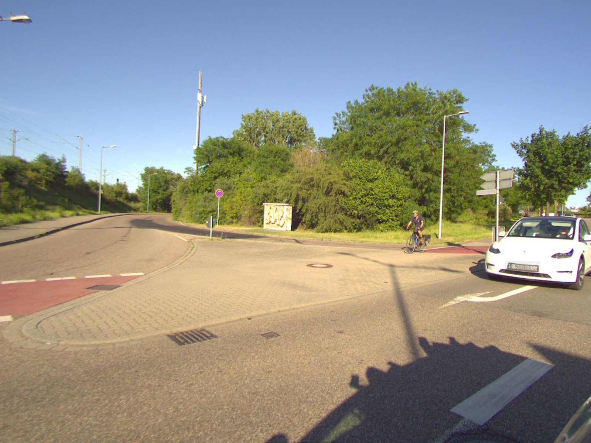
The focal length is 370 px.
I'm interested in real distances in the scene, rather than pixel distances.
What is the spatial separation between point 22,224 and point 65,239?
6088 mm

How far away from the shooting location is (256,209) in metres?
32.5

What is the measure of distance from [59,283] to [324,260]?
7.16 metres

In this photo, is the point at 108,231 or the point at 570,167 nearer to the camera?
the point at 108,231

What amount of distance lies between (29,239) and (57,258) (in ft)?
16.8

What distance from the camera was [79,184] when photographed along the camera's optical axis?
59.3 meters

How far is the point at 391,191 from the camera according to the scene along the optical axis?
2743cm

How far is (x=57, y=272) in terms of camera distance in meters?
8.14

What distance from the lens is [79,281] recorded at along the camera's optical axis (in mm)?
7546

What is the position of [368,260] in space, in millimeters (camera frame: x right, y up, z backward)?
(2415, -1226, -11978)

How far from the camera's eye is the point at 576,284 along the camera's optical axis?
7.89 metres

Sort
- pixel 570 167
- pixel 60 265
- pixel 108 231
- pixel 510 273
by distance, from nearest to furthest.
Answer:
pixel 510 273 < pixel 60 265 < pixel 108 231 < pixel 570 167

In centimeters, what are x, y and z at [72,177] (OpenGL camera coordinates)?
(-3524, 680, -5918)

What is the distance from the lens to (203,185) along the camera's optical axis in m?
39.1

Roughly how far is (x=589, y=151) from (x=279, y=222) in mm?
21922

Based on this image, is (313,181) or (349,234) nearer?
(349,234)

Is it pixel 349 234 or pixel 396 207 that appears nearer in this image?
pixel 349 234

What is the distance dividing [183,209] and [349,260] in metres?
30.7

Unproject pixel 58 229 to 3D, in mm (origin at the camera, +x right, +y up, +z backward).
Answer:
(-11826, -398, -18687)

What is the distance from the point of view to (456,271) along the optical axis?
32.8 feet

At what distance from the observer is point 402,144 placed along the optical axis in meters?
34.7

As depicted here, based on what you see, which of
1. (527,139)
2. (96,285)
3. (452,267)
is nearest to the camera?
(96,285)

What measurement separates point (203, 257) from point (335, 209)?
682 inches
